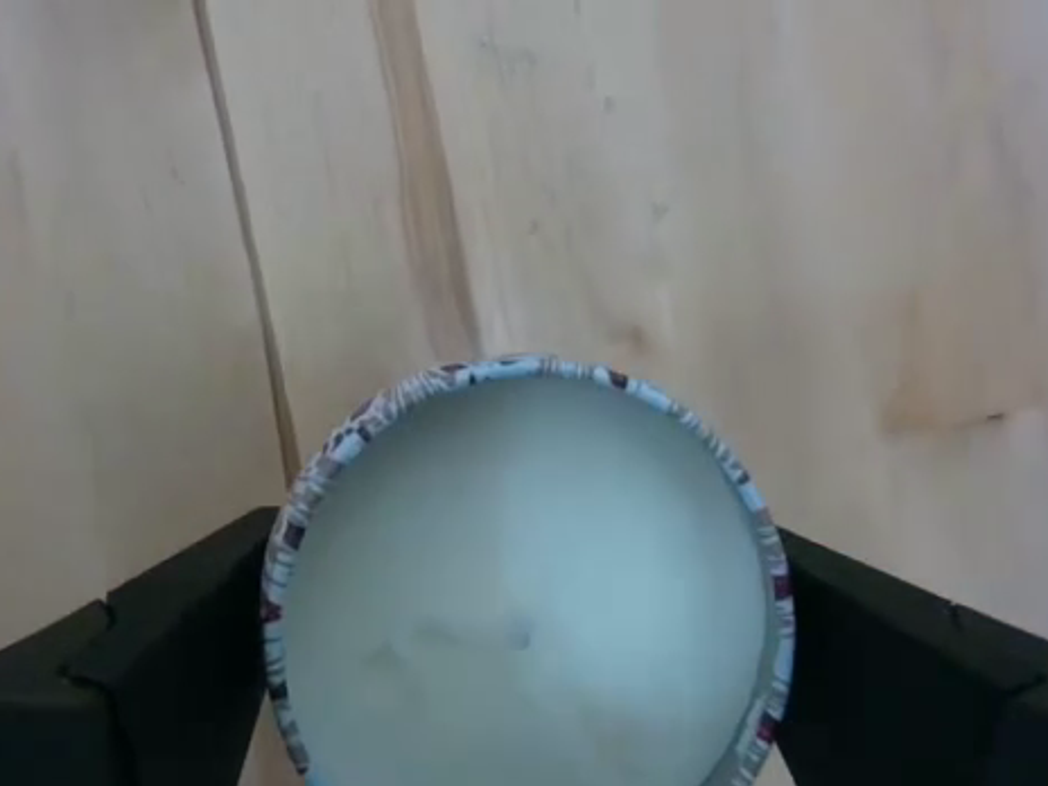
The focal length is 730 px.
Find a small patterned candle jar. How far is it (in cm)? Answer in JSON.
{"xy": [525, 599], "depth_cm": 8.7}
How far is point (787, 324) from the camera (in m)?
0.165
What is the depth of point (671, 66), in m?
0.162
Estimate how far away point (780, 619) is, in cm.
8.3
